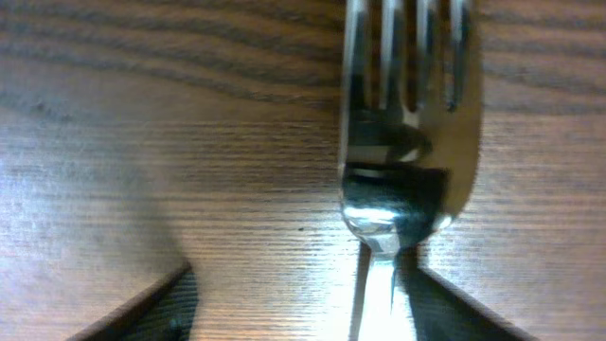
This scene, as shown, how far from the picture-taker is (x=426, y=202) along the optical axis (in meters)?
0.068

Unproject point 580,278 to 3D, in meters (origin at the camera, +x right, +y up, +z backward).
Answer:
(0.086, -0.033, -0.093)

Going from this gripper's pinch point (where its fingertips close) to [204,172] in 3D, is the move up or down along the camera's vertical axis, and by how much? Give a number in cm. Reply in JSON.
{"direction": "up", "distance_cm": 3.4}

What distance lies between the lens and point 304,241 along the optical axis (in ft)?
0.291

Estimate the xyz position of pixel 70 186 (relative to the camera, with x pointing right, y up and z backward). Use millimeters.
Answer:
(-61, -4, -81)

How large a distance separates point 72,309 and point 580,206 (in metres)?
0.158

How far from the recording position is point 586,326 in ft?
0.336

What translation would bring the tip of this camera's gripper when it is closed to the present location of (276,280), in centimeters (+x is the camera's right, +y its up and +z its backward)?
(-0.7, 0.0, -0.1)

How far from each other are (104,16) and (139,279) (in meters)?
0.075

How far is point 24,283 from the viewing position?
0.098m

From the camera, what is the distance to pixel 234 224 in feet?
0.283

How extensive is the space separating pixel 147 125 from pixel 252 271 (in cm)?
5.1

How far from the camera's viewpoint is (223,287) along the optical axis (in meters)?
0.097

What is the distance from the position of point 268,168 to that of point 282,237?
22 millimetres

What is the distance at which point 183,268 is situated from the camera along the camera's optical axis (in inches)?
3.70

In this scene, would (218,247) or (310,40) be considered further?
(218,247)

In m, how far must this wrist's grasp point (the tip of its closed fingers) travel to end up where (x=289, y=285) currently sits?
0.004

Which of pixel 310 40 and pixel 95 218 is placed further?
pixel 95 218

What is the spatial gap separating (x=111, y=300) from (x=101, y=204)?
0.039 meters

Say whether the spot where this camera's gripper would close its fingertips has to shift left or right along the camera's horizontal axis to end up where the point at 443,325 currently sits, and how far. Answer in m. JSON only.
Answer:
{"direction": "right", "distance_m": 0.032}

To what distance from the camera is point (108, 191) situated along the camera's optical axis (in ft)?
0.269

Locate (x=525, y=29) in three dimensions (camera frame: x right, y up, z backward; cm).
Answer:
(4.7, 2.9, -6.3)

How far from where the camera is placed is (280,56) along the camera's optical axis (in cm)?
6.6

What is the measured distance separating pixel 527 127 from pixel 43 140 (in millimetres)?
118
